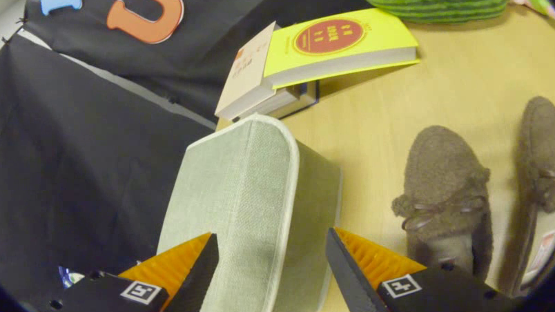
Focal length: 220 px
Please compare point (368, 128) and point (181, 283) and say which is nearer to the camera.
=> Point (181, 283).
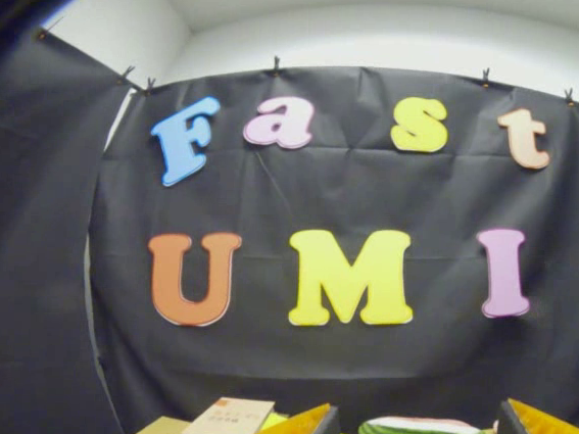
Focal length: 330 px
Please compare point (387, 425) and point (467, 119) and say which is nearer to the camera.
=> Point (387, 425).
